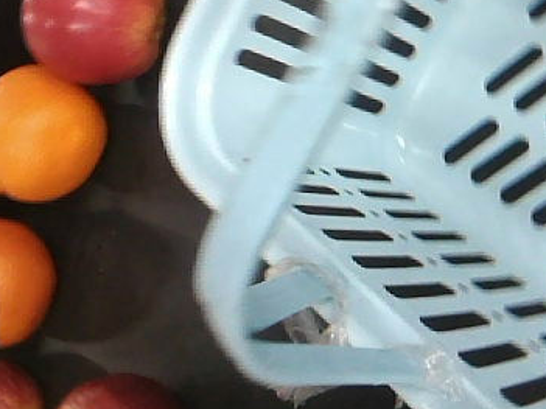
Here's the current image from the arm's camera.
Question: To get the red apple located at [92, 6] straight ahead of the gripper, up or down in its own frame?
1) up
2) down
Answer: 2) down

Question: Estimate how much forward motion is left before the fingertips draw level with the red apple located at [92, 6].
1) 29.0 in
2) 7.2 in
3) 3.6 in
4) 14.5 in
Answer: 4) 14.5 in

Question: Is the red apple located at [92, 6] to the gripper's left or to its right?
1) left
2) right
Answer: 1) left

